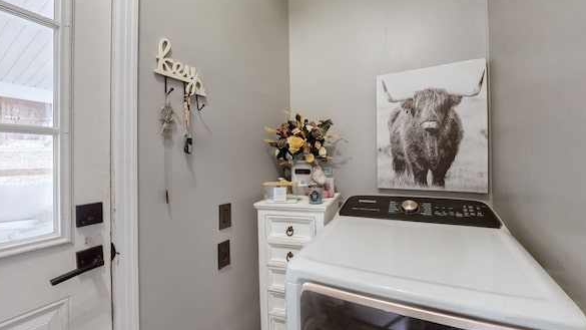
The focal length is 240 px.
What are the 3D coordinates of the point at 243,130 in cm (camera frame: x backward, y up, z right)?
(-139, 20, -29)

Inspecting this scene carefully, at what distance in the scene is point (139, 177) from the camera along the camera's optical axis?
34.3 inches

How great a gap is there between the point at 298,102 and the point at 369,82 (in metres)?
0.53

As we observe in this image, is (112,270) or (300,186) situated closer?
(112,270)

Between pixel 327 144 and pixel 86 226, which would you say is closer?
pixel 86 226

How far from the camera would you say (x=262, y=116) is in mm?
1565

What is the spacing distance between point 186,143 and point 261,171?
62 cm

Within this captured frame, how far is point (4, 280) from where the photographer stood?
0.64 m

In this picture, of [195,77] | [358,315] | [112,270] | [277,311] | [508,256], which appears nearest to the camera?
[358,315]

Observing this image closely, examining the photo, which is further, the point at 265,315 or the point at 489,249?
the point at 265,315

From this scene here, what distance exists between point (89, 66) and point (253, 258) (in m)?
1.24

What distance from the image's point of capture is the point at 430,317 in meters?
0.51

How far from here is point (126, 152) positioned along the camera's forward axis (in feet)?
2.73

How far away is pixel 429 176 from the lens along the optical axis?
142 centimetres

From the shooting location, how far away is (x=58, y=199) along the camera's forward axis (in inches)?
29.3

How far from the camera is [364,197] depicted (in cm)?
134

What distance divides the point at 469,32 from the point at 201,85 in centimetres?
152

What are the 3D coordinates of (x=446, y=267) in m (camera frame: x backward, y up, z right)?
(-0.64, -0.27, 0.41)

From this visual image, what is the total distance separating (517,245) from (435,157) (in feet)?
2.30

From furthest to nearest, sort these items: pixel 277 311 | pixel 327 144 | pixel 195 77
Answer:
1. pixel 327 144
2. pixel 277 311
3. pixel 195 77

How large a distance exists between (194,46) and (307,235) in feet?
3.48

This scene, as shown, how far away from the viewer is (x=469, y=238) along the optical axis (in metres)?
0.86

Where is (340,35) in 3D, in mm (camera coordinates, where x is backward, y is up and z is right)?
(-1656, 920, 335)
